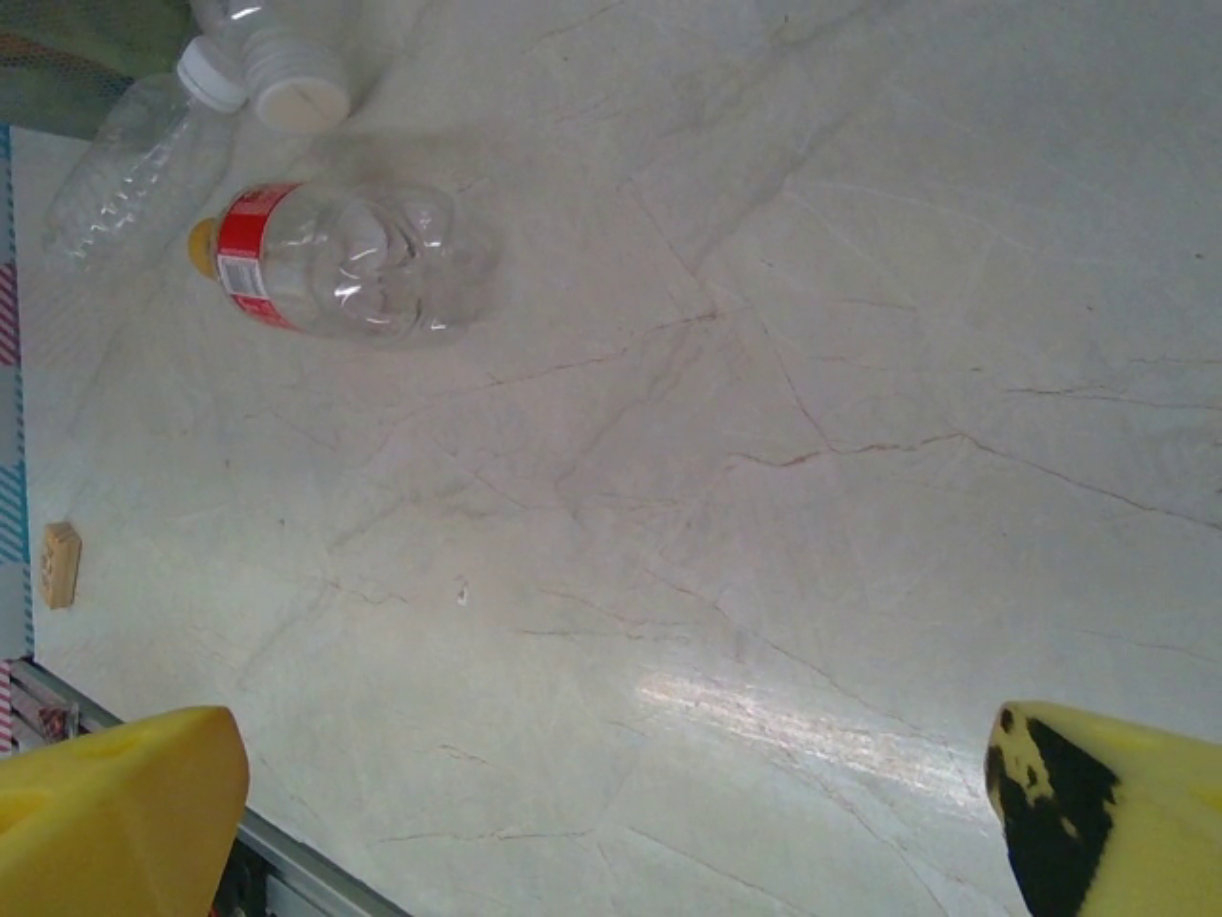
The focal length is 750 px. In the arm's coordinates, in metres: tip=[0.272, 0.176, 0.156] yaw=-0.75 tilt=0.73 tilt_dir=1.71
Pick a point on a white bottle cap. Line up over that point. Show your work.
White bottle cap: pixel (201, 65)
Spot straight below the gripper: (902, 571)
Error right in the image: about -0.315 m
Error up in the image: about 0.223 m
Image right, in the arm's axes = (cos(yaw), sin(yaw)) = (cos(-0.75), sin(-0.75)) = (0.732, -0.682)
Image up, in the arm's axes = (-sin(yaw), cos(yaw)) = (0.682, 0.732)
Move = error right * image right + error up * image up = -0.315 * (0.732, -0.682) + 0.223 * (0.682, 0.732) = (-0.078, 0.378) m
Target = tip + move = (0.272, 0.176) + (-0.078, 0.378) = (0.194, 0.554) m
Distance to move = sqrt((-0.078)^2 + 0.378^2) = 0.386 m
Lined up to begin with (within 0.02 m)? 0.386 >= 0.02, so no
